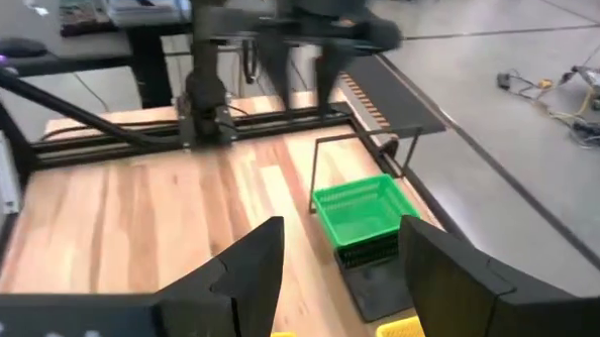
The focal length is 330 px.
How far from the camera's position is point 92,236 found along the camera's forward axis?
0.599 metres

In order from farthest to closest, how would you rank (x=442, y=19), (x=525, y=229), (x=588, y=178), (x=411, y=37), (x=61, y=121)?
(x=442, y=19) → (x=411, y=37) → (x=588, y=178) → (x=525, y=229) → (x=61, y=121)

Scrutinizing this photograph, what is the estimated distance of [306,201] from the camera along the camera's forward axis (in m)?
0.690

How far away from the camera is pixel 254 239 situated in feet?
0.281

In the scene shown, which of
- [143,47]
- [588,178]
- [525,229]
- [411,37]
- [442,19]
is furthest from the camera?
[442,19]

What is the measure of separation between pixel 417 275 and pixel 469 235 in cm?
179.2

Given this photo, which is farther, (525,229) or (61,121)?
(525,229)

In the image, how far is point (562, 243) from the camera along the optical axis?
64.50 inches

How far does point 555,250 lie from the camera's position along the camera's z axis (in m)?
1.600

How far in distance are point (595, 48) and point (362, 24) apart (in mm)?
4568

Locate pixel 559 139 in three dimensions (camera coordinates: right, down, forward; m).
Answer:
(1.883, -0.209, 2.304)

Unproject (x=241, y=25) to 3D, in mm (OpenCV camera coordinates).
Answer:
(-48, -117, 272)

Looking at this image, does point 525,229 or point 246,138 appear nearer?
point 246,138

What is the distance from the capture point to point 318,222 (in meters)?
0.649

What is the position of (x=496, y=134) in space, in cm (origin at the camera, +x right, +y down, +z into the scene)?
(141.2, -24.3, 230.3)

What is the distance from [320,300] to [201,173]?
380mm

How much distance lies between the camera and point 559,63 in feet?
10.556

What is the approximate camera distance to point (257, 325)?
7.3cm

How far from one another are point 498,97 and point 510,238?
1.537 metres

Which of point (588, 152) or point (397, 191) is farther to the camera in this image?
point (588, 152)

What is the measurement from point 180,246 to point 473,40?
3.971 meters

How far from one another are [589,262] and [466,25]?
10.612 ft

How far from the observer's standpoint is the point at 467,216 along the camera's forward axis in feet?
5.678
